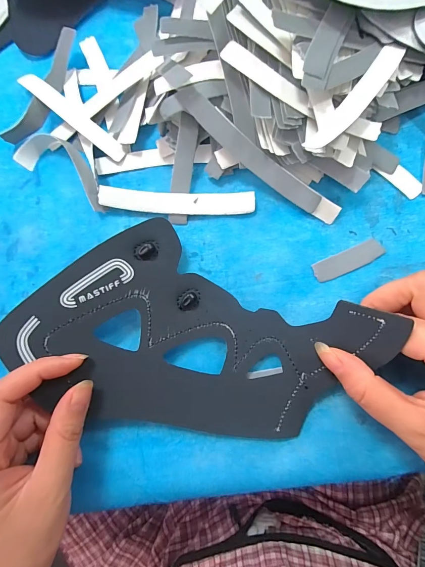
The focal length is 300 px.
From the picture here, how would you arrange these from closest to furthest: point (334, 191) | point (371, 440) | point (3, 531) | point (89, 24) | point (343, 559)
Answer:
point (3, 531), point (371, 440), point (334, 191), point (89, 24), point (343, 559)

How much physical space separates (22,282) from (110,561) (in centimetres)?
33.3

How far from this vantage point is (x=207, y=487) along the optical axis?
184 mm

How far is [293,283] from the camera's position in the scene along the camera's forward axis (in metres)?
0.196

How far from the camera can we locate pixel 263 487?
7.13 inches

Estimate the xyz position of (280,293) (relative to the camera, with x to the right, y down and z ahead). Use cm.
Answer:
(4.4, 0.6, 19.5)

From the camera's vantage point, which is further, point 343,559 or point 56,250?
point 343,559

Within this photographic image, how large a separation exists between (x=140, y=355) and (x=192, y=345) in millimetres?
34

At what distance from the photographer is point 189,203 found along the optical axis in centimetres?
20.3

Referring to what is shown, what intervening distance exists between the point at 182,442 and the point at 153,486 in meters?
0.031

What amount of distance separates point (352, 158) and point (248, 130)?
0.220 feet

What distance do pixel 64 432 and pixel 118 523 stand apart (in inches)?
10.68

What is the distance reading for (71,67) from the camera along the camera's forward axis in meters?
0.219

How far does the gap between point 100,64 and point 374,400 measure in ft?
0.942

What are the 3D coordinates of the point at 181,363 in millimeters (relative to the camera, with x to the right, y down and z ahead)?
(-20, 52, 194)

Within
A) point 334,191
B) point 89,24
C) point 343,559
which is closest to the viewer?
point 334,191

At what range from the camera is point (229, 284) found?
0.204m

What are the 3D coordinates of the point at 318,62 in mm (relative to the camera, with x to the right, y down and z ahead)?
(60, -125, 169)

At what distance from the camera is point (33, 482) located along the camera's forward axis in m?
0.154

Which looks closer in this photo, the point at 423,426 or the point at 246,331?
the point at 423,426

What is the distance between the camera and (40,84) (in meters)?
0.213

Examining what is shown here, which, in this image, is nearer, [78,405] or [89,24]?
[78,405]

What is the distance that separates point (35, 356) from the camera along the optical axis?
17.6 centimetres
